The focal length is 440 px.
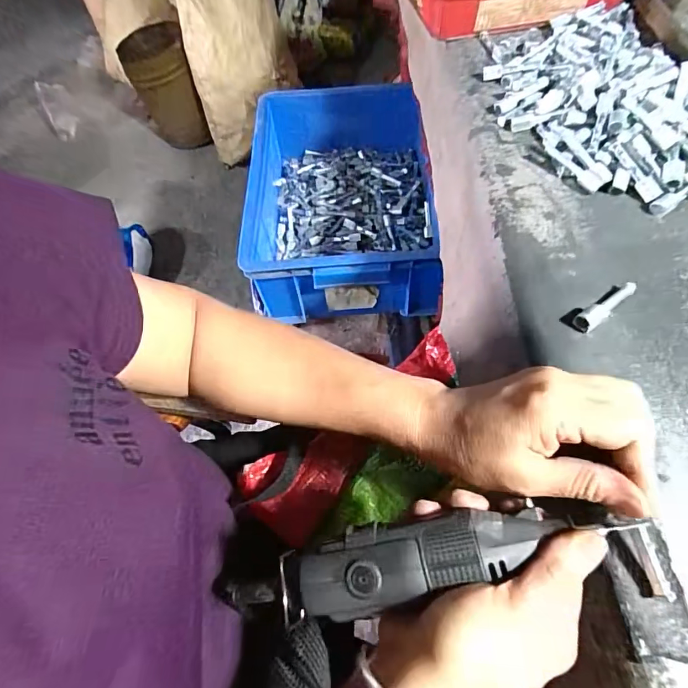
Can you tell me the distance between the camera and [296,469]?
418 millimetres

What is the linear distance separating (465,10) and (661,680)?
63.3 cm

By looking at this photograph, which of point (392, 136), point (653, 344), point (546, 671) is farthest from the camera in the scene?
point (392, 136)

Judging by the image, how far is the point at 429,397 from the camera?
11.06 inches

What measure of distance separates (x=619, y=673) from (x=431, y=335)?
313 millimetres

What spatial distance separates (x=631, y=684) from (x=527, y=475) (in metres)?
0.109

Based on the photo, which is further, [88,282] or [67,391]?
[88,282]

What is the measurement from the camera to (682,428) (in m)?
0.278

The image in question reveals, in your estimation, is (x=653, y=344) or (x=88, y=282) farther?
(x=653, y=344)

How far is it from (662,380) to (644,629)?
15.5 cm

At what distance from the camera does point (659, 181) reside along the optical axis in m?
0.381

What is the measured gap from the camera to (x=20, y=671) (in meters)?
0.146

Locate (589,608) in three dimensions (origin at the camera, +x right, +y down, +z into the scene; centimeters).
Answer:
(13.5, 14.5, 24.1)

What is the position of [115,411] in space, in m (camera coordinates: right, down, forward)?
(-0.121, 0.036, 0.232)

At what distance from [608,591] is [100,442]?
10.89 inches

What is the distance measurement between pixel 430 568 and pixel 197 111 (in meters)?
1.826

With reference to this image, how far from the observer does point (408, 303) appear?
0.672 metres

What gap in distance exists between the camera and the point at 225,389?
33.0 centimetres

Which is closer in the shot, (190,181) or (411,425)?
(411,425)

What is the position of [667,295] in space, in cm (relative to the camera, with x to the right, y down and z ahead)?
(24.6, -3.7, 33.2)

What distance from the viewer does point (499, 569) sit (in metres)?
0.223

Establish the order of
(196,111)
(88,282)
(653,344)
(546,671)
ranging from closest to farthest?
(546,671) < (88,282) < (653,344) < (196,111)

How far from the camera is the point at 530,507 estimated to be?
0.796 feet
